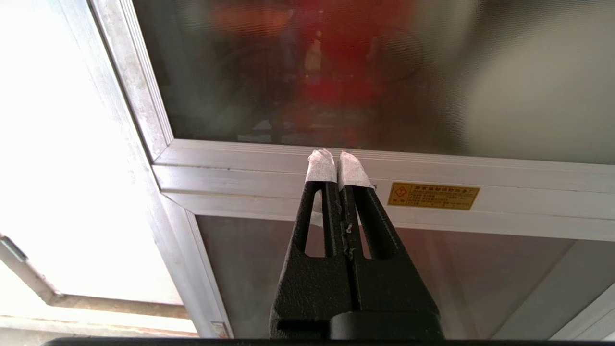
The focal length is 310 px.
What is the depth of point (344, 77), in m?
0.282
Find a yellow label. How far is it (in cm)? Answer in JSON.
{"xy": [434, 195], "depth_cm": 34.0}
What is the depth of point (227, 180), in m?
0.347
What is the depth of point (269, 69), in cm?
28.1
